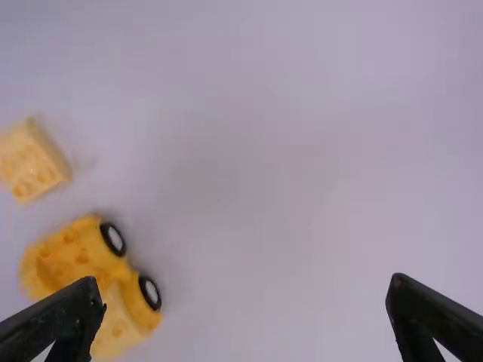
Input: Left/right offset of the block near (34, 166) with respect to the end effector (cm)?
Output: left by 13.0 cm
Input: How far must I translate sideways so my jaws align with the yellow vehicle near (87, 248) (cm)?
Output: left by 10.1 cm
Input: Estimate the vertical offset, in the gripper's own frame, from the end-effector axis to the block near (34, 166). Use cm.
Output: up by 0.4 cm
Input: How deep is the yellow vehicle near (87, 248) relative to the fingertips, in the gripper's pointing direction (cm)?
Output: 8.2 cm
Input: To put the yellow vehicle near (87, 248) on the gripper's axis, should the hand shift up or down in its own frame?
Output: down
